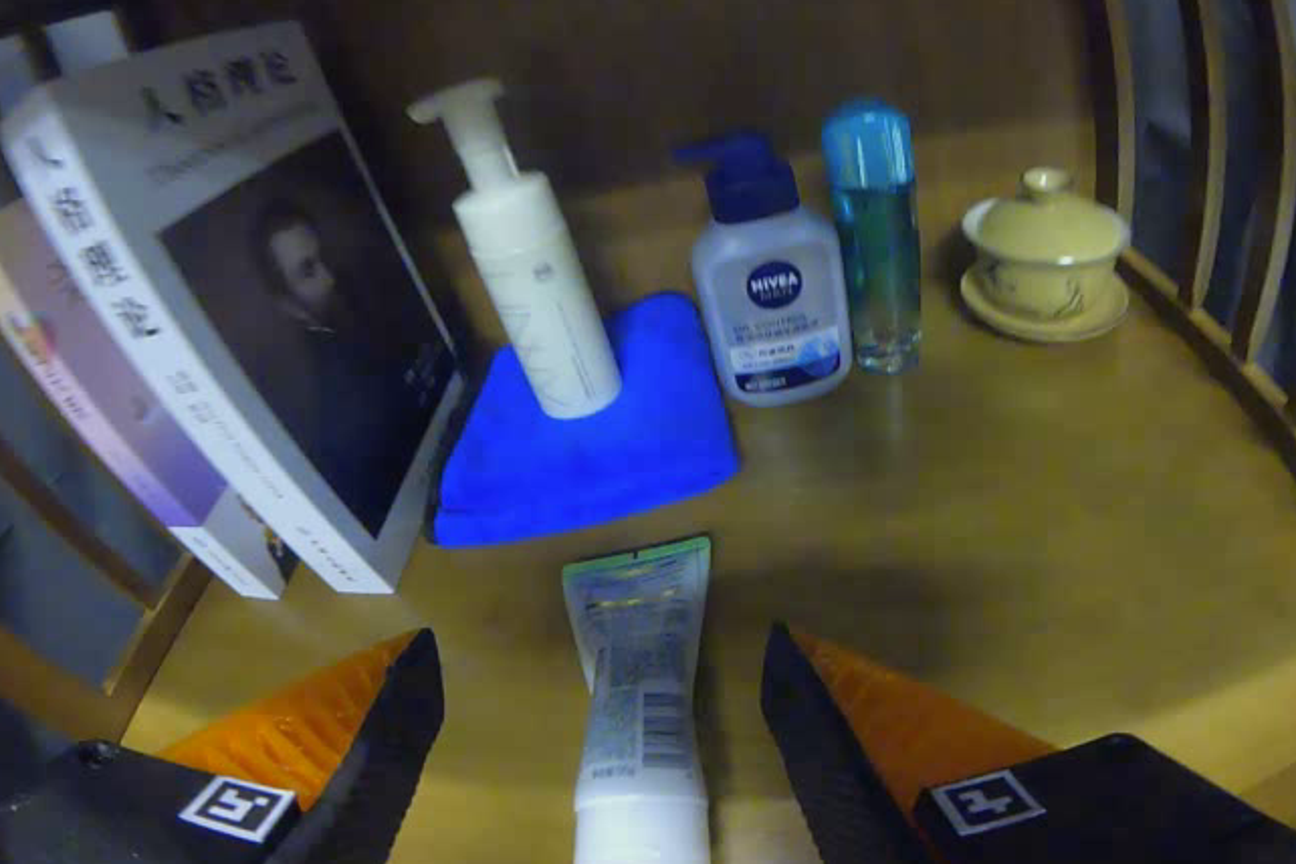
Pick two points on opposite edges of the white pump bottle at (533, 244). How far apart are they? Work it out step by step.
Real span ≈ 4.2 cm
Opposite edges: (475, 270), (568, 229)
Apparent span = √((568 − 475)² + (270 − 229)²) = 102 px
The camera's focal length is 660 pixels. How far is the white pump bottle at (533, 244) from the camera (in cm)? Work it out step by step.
Depth = focal length × real span ÷ apparent span = 660 × 4.2 ÷ 102 = 27.2 cm
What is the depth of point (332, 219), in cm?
27.1
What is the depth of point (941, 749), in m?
0.082
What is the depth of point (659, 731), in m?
0.156
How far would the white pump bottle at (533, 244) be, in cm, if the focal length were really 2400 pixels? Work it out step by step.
Depth = focal length × real span ÷ apparent span = 2400 × 4.2 ÷ 102 = 98.8 cm
